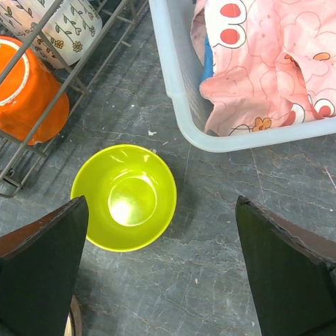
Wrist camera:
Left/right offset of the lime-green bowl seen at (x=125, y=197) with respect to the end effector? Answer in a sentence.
The horizontal offset in the image from the tool tip to the lime-green bowl seen at (x=125, y=197) is 4.5 centimetres left.
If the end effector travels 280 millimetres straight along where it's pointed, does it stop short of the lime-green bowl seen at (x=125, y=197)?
no
